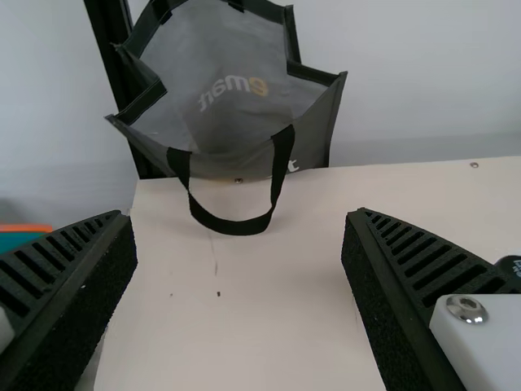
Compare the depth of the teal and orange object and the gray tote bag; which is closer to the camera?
the teal and orange object
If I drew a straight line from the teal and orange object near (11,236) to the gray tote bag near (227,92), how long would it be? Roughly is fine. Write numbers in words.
four hundred five millimetres
